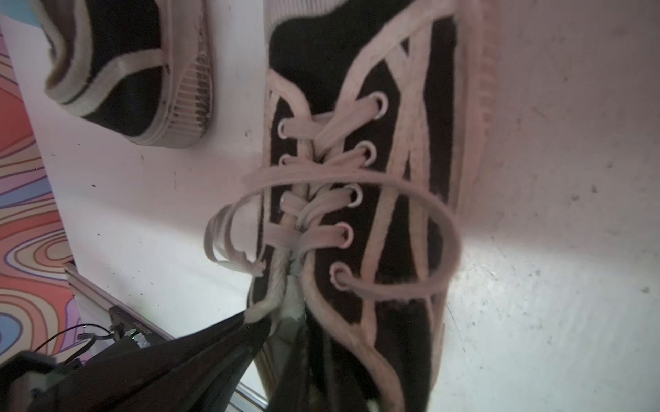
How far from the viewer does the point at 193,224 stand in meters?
0.239

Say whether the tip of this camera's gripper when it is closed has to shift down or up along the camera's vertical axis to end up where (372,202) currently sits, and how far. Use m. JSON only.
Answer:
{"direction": "up", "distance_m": 0.052}

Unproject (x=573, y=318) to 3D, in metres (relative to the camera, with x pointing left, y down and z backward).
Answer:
(-0.124, 0.051, -0.112)

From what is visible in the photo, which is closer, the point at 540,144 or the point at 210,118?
the point at 540,144

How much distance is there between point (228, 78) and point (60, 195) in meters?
0.452

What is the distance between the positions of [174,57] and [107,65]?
3.6 cm

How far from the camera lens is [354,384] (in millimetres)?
64

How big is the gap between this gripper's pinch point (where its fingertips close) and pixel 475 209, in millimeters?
98

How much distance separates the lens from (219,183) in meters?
0.204

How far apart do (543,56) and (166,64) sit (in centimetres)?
19.9

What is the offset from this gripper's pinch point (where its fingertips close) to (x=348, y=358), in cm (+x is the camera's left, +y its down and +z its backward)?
(-0.9, -0.3, 1.8)

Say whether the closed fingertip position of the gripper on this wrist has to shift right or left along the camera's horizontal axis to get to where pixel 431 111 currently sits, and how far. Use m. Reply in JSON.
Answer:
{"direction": "right", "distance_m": 0.038}

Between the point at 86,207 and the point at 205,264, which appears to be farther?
the point at 86,207

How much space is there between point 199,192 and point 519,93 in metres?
0.238

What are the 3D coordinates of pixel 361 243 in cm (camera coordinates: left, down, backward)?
(-1.5, 1.3, -8.5)

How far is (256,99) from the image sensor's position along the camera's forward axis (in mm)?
164

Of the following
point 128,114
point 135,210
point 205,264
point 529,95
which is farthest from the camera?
point 135,210

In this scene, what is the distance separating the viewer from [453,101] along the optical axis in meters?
0.079

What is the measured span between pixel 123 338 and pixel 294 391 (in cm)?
43.2

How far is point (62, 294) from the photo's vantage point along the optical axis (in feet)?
1.627

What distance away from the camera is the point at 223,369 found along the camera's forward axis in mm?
117

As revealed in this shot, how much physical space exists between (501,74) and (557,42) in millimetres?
19

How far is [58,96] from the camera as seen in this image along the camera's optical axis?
0.412 ft

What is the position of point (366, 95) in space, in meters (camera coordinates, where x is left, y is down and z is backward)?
(-0.017, -0.038, -0.085)

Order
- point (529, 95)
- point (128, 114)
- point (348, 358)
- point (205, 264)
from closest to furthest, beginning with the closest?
point (348, 358) → point (529, 95) → point (128, 114) → point (205, 264)

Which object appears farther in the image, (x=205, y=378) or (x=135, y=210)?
(x=135, y=210)

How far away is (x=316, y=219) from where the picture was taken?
92mm
